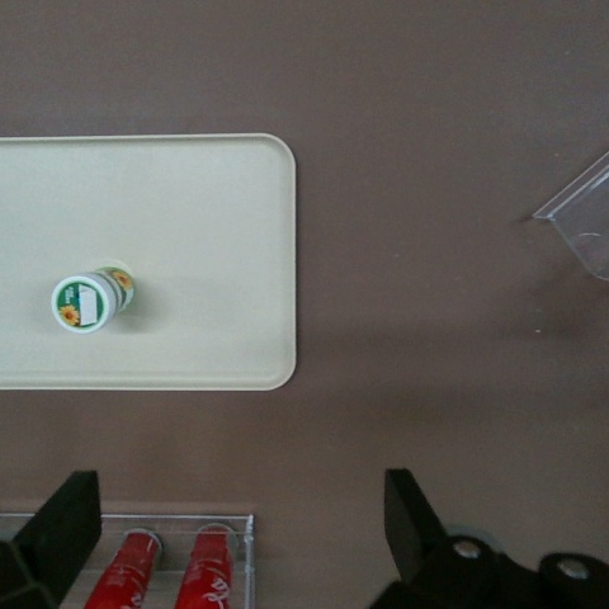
**How far is the tray at (218, 203) from the tool's pointing line, up or down, in the wrist camera image? Round it.**
up: 11 centimetres

**Tell me whether the jaws would still fall short of the tray at (218, 203) once pushed 20 centimetres along their axis. Write 1 for yes and 0 for no.**
1

**sideways move needed to align with the gum at (89, 300)? Round it.**
left: 16 centimetres

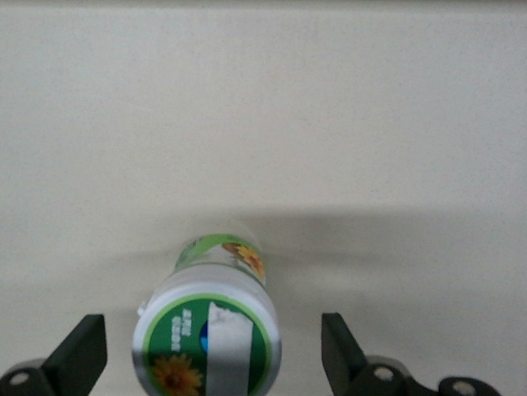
**How far is the tray at (234, 84) from the tool's pointing line, up or down, in the wrist camera image? Round it.**
up: 10 centimetres

**Tell me whether the jaws would still fall short of the tray at (234, 84) once pushed 4 centimetres along their axis. Write 1 for yes and 0 for no.**
1

